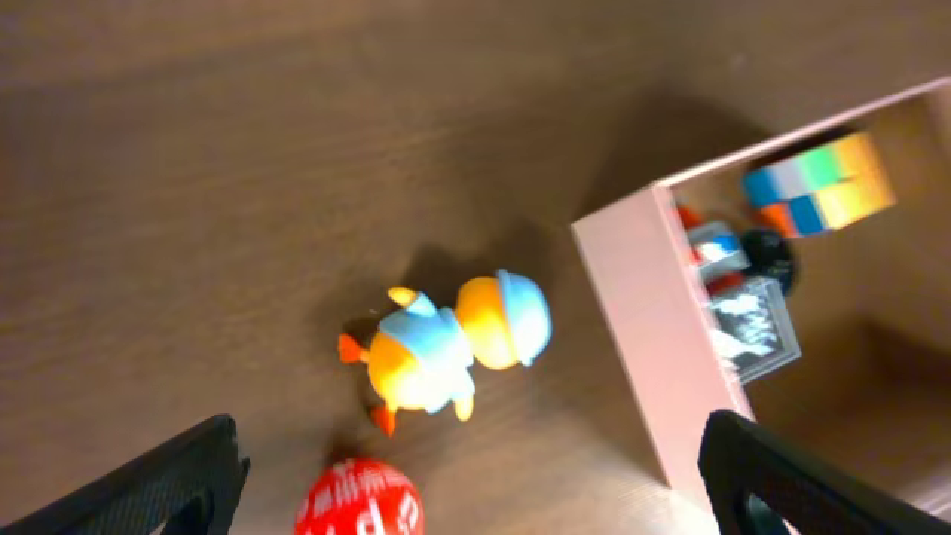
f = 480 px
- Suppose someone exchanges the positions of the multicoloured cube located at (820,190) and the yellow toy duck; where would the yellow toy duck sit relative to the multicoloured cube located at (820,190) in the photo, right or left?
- right
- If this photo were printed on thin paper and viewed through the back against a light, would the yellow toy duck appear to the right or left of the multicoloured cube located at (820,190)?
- right
